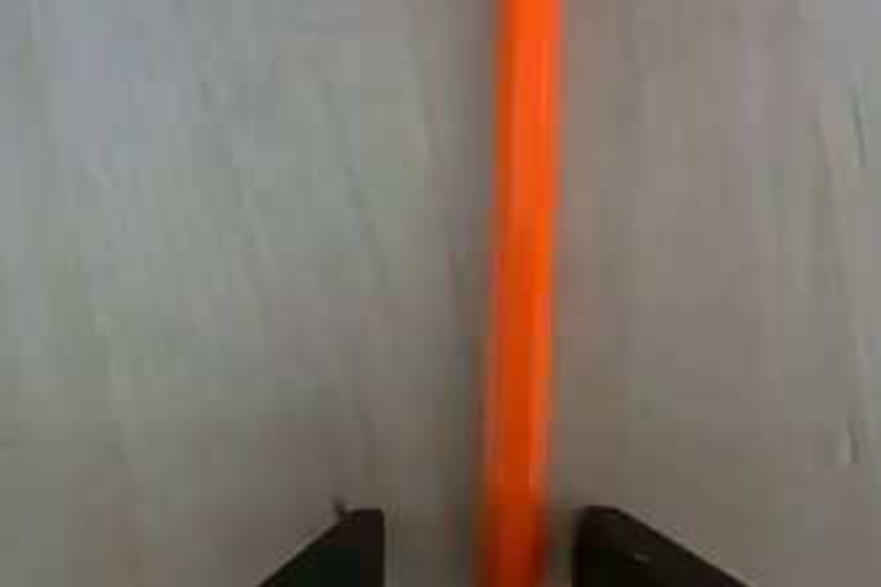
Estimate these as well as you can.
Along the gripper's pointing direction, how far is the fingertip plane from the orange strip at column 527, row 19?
The axial distance from the jaws to the orange strip at column 527, row 19 is 1.0 cm.
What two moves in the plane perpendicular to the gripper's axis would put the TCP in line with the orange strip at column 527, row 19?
Aligning the claw with the orange strip at column 527, row 19 in the gripper's own frame takes 0.3 cm to the right and 6.3 cm up.
